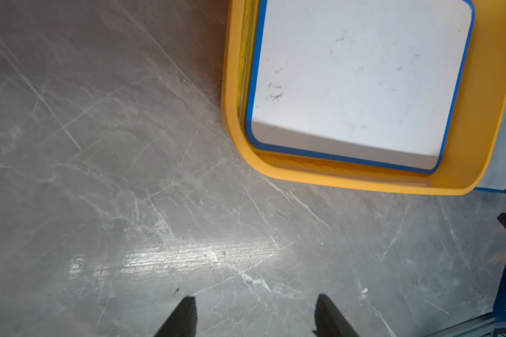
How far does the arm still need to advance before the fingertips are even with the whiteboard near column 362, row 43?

20.7 cm.

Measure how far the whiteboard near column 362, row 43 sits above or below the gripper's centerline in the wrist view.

Up: 9.7 cm.

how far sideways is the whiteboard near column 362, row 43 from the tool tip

Right: 10.9 cm.

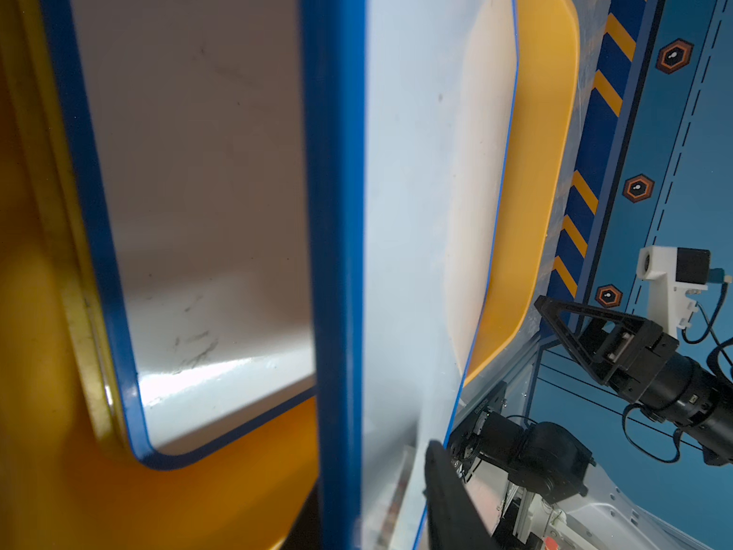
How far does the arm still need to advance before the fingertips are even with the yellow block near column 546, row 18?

21.6 cm.

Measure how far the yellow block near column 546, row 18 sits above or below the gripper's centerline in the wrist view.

Up: 14.0 cm.

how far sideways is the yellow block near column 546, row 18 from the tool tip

Right: 11.1 cm.

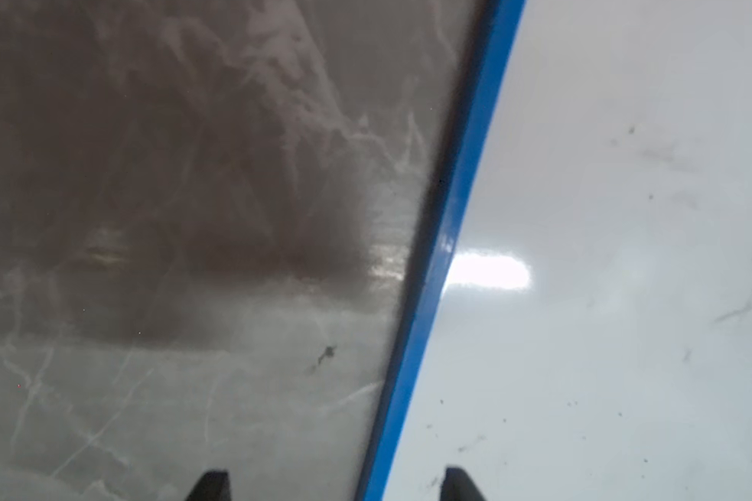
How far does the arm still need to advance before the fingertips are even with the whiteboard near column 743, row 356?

5.0 cm.

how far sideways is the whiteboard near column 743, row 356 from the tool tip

Right: 11.5 cm.

